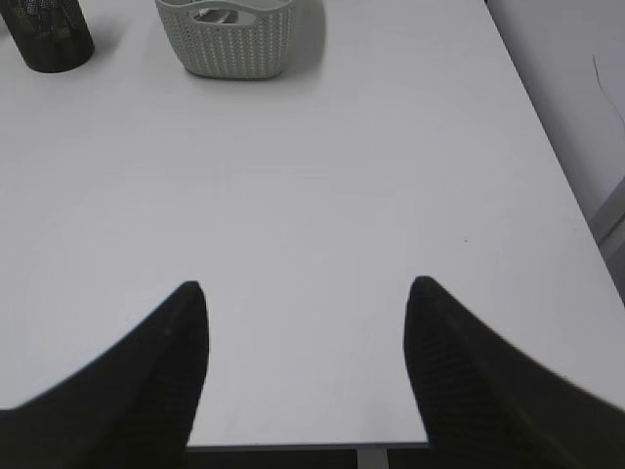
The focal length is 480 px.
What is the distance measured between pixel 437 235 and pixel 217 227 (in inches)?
7.30

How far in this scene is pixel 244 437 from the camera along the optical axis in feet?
1.005

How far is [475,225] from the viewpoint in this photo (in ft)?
1.344

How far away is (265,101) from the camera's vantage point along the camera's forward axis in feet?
1.647

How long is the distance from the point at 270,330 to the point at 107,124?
0.277 metres

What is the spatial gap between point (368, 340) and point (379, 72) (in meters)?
0.314

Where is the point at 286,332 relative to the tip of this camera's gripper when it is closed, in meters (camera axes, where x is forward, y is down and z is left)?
(0.227, 0.059, 0.019)

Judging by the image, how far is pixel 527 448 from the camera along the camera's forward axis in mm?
61

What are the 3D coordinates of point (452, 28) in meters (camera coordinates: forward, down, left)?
(0.585, -0.228, -0.167)

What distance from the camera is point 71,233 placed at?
39.8cm

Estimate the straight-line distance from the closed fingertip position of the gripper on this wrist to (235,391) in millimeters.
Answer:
228

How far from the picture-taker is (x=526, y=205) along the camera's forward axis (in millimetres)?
423

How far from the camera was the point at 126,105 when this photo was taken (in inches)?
19.53

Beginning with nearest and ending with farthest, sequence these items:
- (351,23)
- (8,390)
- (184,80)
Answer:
(8,390) → (184,80) → (351,23)

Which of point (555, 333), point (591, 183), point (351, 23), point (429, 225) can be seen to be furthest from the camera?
point (351, 23)

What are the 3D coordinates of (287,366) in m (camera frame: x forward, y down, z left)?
(0.333, 0.104, 0.019)

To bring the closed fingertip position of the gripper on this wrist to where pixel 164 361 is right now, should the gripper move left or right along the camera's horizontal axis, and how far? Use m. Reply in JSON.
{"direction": "left", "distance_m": 0.026}

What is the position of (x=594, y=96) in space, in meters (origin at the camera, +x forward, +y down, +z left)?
(0.481, -0.120, -0.278)

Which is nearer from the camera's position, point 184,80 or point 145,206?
point 145,206

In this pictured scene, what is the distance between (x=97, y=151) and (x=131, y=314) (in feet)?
0.590

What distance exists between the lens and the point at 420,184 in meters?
0.437

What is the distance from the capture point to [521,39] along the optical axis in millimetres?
588

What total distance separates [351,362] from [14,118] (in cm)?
40.9

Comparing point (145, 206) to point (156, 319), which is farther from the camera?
point (145, 206)

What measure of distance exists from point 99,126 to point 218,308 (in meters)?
0.241

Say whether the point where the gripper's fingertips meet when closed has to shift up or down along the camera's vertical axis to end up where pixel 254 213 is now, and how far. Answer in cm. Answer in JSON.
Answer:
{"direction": "up", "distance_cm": 2.8}

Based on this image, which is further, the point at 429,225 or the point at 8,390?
the point at 429,225
